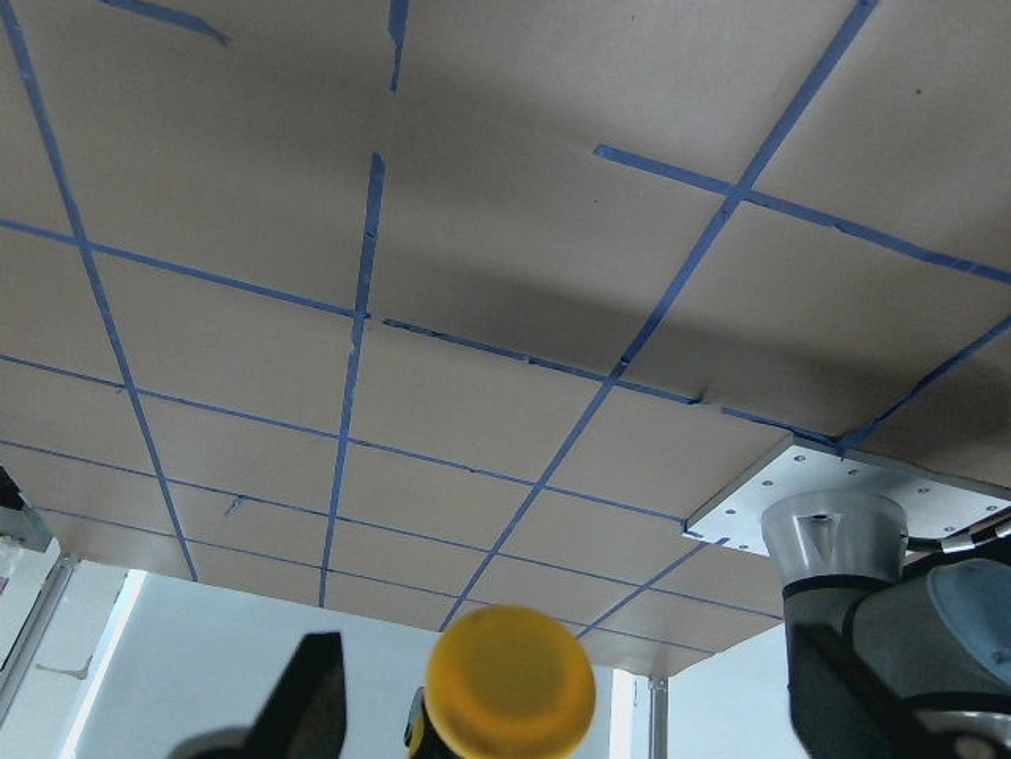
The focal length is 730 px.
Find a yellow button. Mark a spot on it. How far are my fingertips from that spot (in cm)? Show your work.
Where the fingertips would meet: at (562, 644), depth ≈ 16.0 cm
Yellow button: at (511, 694), depth ≈ 17.7 cm
Ahead = object depth - fingertip depth = 17.7 - 16.0 = 1.7 cm
Right of the fingertips ≈ -1.1 cm
Down from the fingertips ≈ 1.8 cm
Total distance = √(ahead² + right² + down²) = √(1.7² + (-1.1)² + 1.8²) = 2.7 cm
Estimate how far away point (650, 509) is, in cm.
90.1
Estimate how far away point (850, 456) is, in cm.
72.7
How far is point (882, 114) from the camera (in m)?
0.435
